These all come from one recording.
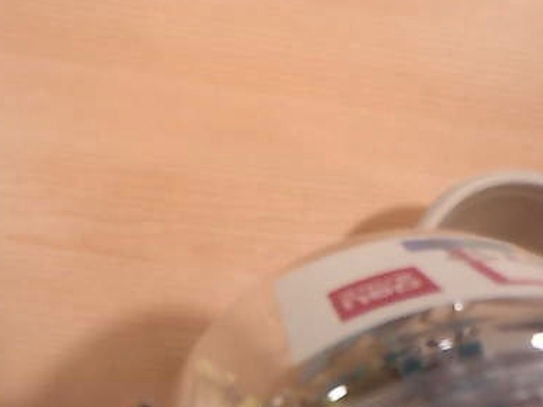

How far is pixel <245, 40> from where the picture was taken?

It's about 28.9 centimeters away.

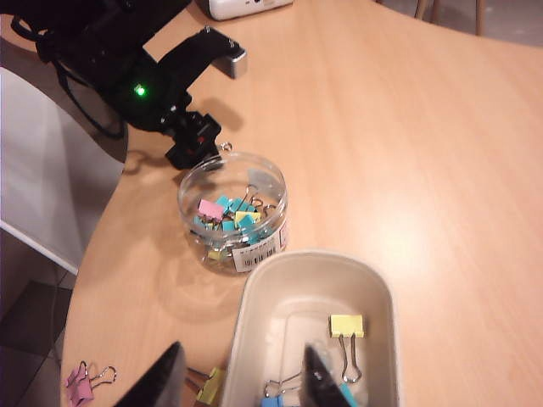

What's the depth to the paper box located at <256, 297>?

Roughly 29.5 centimeters from the viewpoint.

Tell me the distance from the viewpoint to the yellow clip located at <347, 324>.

I'd estimate 30.8 centimeters.

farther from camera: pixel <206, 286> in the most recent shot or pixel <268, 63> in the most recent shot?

That would be pixel <268, 63> in the most recent shot.

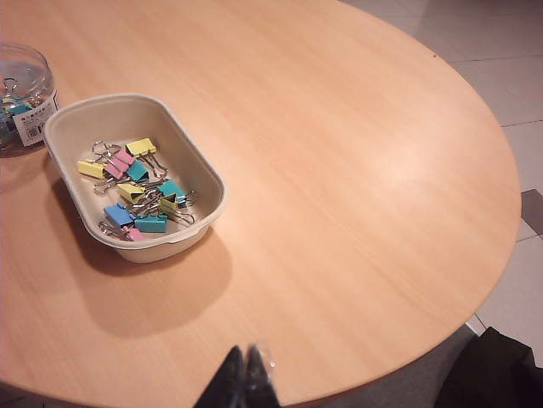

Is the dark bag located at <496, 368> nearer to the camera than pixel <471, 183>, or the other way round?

Closer: pixel <471, 183>

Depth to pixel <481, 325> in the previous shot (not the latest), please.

About 31.9 centimeters.

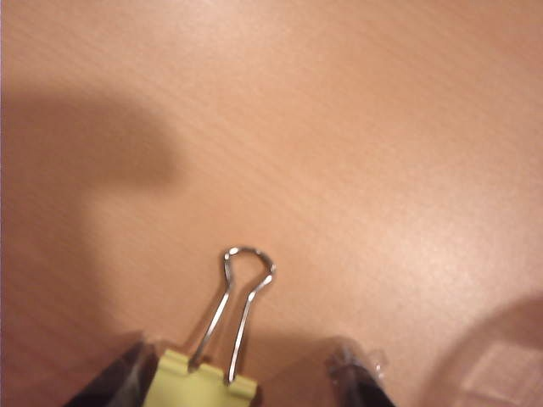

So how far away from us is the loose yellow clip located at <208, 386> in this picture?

The depth is 9.3 centimeters.

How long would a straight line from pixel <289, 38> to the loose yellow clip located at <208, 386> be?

Roughly 8.8 centimeters.

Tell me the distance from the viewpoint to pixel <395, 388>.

I'd estimate 9.9 centimeters.

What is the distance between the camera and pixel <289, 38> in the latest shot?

Maybe 9.7 centimeters.

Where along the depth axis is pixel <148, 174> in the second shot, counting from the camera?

I'd estimate 45.5 centimeters.

